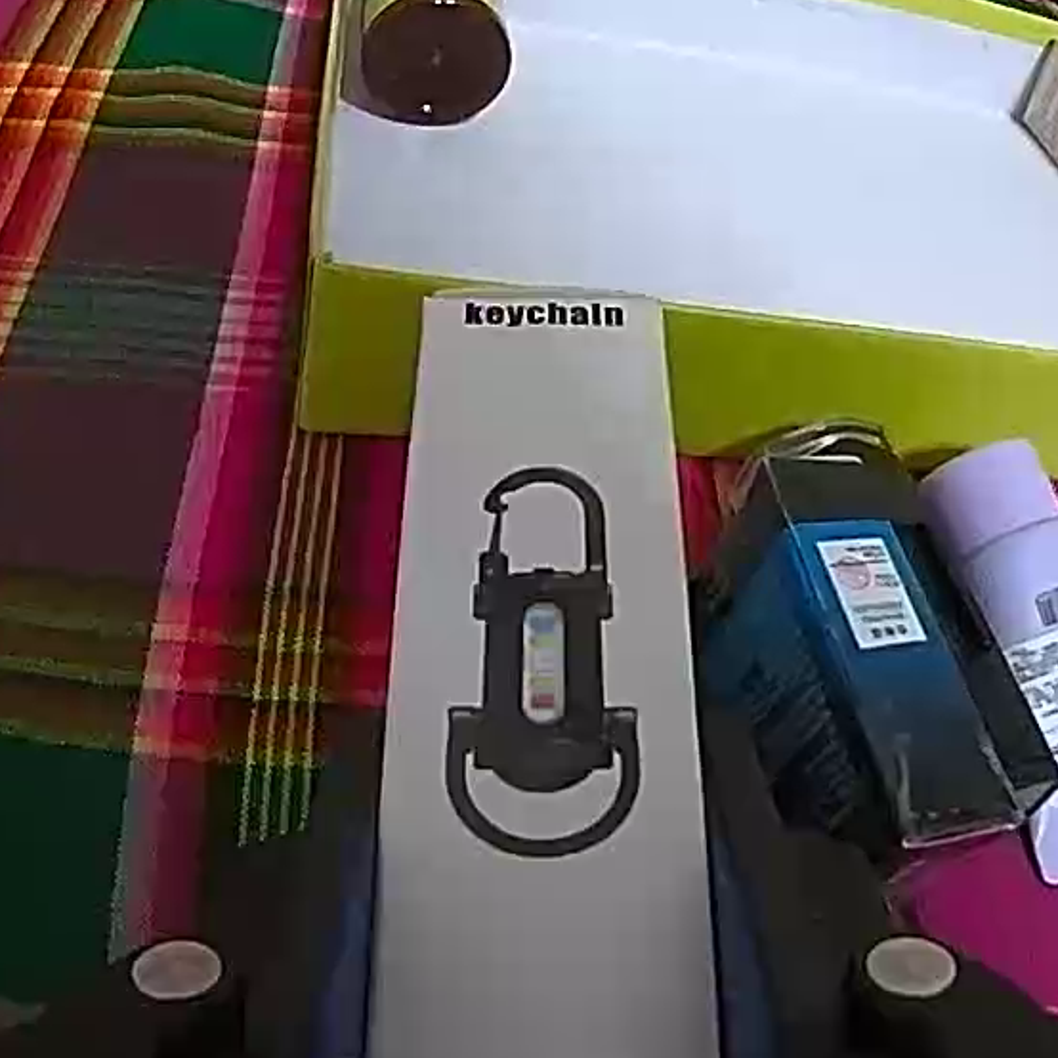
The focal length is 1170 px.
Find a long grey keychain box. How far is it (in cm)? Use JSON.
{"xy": [537, 1032], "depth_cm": 8.9}
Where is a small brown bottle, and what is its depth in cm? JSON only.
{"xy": [432, 31], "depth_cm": 23.1}
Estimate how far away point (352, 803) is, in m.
0.101
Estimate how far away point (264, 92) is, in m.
0.251
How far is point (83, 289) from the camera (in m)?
0.198
